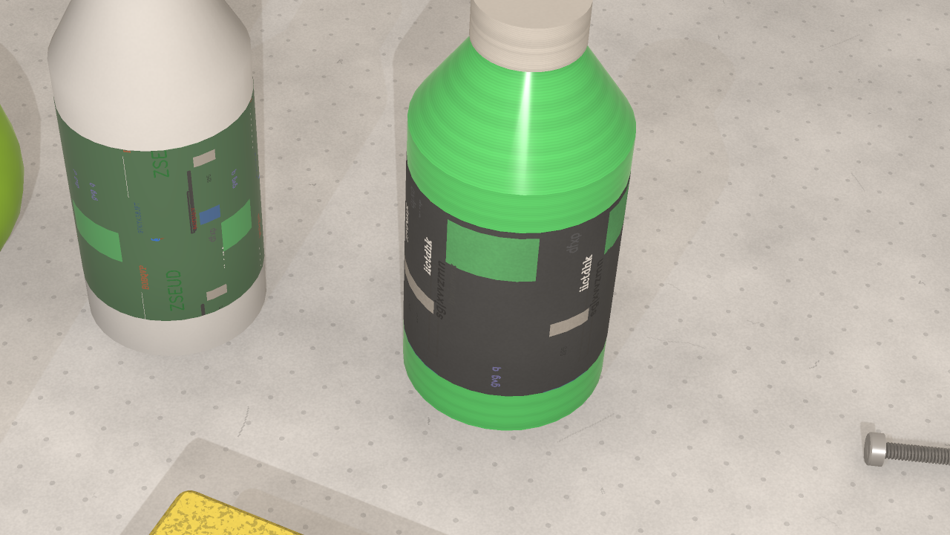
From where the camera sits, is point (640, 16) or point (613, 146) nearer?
point (613, 146)

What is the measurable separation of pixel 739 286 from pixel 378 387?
12.2 centimetres

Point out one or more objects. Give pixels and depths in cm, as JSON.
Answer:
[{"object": "bottle", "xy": [514, 217], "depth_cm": 41.5}]

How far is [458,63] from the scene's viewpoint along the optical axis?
16.39 inches

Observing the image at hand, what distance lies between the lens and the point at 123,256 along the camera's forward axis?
0.462 meters

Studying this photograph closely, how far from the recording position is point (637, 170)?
55.8 centimetres

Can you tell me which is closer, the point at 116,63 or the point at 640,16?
the point at 116,63

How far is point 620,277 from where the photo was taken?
520 mm

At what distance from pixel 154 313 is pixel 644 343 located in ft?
0.482

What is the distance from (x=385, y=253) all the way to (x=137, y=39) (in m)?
0.131

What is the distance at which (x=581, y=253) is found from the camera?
1.413ft

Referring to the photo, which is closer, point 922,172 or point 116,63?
point 116,63

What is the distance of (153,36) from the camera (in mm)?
419

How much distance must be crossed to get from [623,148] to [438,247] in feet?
0.181

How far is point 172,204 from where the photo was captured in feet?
1.467

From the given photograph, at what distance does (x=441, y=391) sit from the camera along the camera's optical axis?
471mm

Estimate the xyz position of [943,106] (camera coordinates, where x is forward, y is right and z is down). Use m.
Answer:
(0.590, 0.168, -0.058)

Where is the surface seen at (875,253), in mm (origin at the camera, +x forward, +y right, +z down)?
(534, 130, -5)
